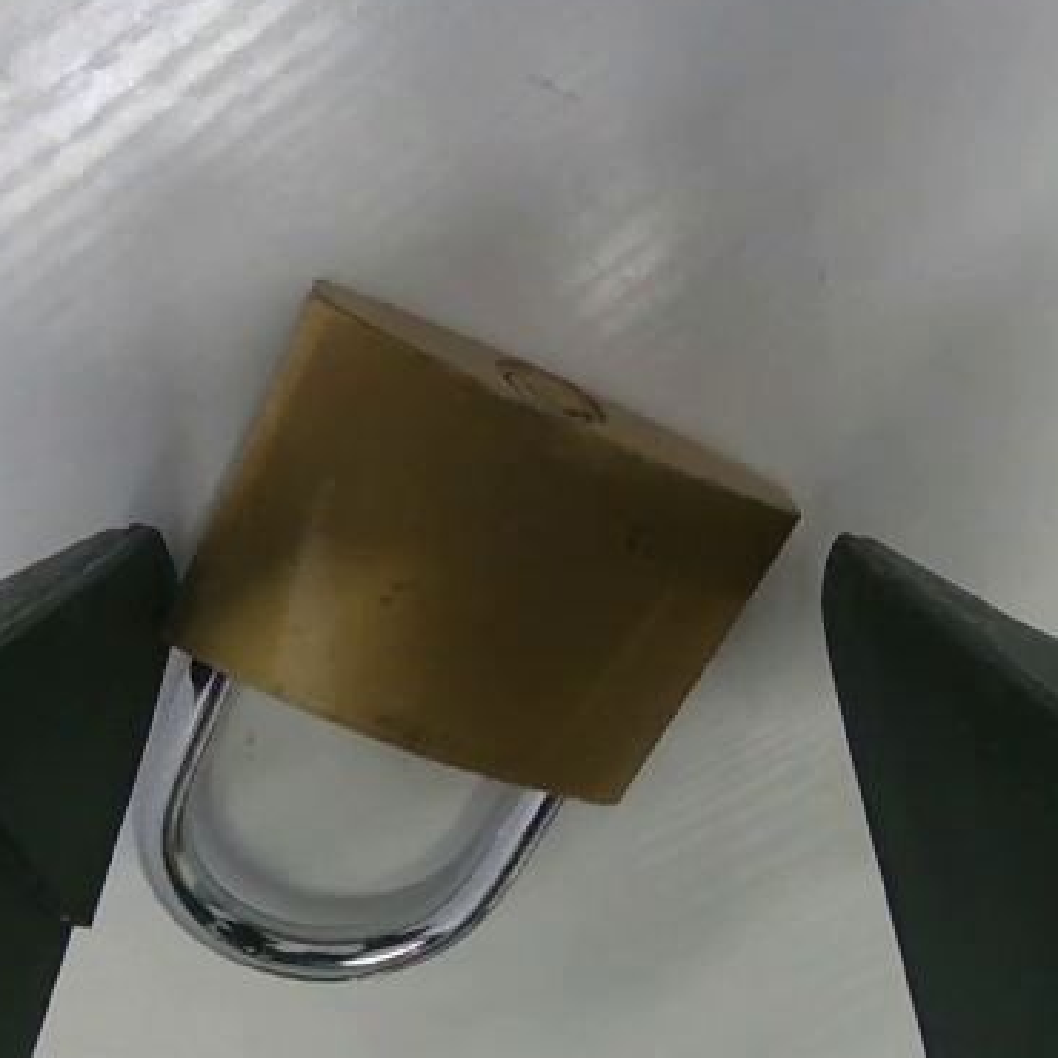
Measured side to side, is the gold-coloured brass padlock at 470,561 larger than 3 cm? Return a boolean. true
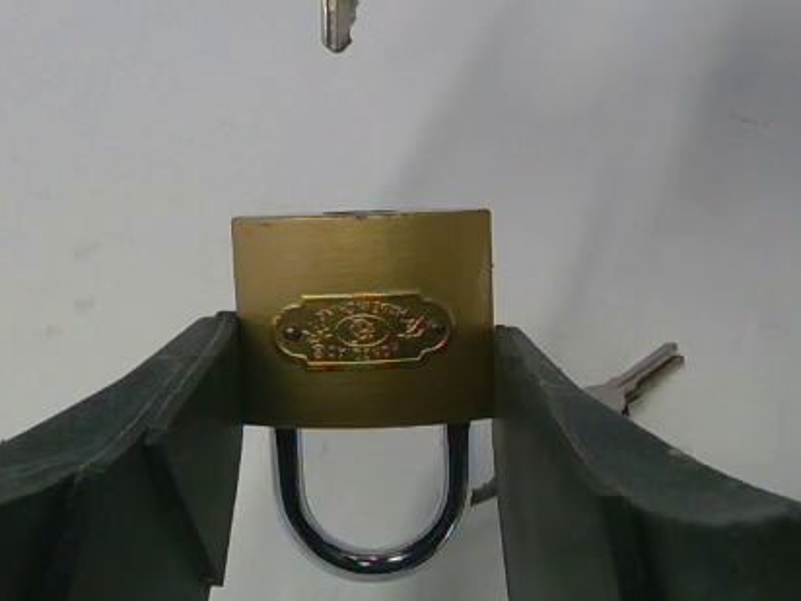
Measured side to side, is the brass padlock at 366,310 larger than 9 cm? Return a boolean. false
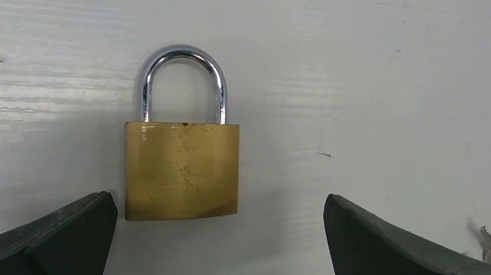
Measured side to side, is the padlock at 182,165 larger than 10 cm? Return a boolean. false
